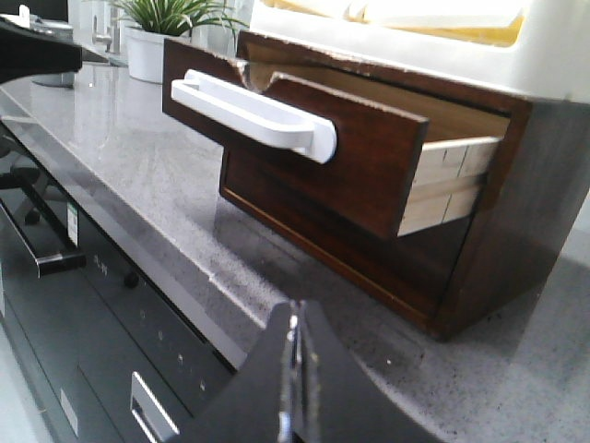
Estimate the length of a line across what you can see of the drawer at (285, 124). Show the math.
Real size ≈ 27.0 cm
Endpoints: (171, 85), (479, 190)
Size in pixels = √((479 − 171)² + (190 − 85)²) = 325 px
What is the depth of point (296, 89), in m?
0.334
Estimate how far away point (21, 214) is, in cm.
92.7
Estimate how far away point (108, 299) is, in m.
0.670
